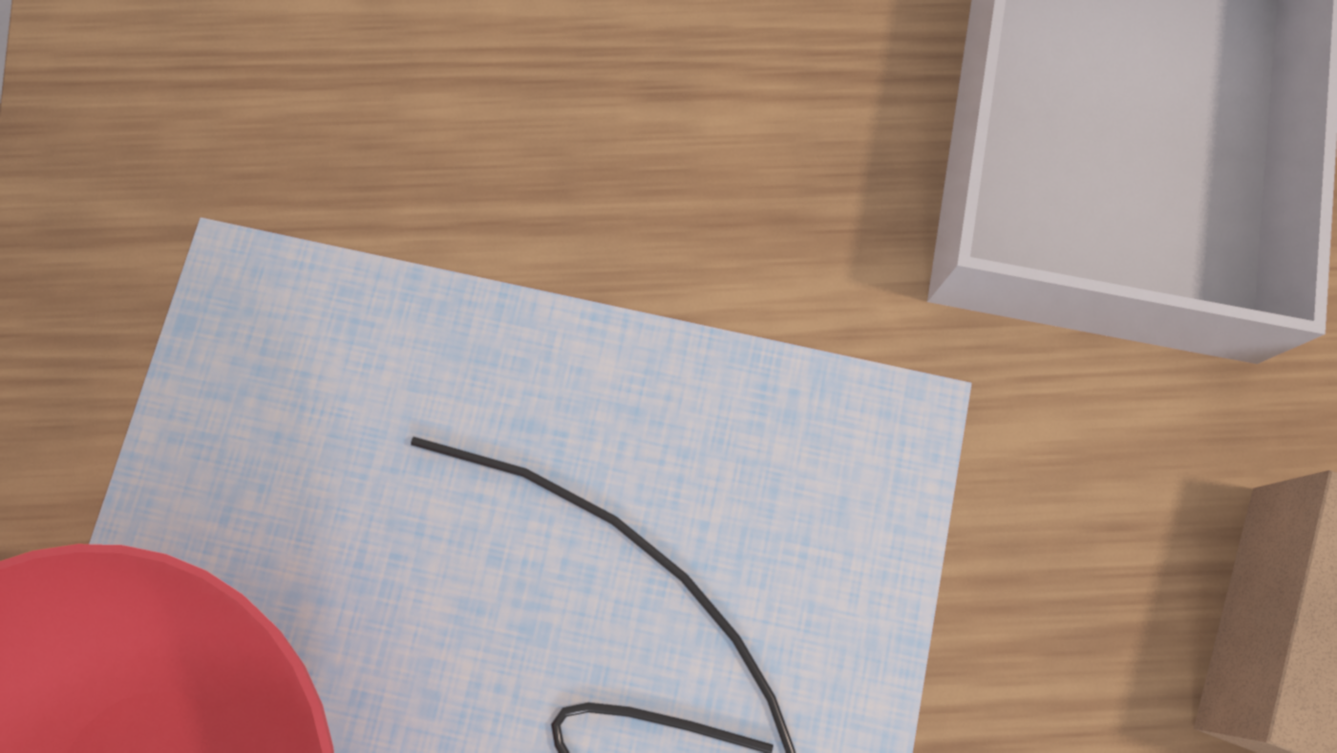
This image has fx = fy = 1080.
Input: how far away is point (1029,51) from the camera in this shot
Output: 20.3 inches.
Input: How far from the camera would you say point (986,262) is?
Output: 17.4 inches.
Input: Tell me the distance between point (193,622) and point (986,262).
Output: 13.9 inches.
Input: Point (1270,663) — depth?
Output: 16.2 inches.
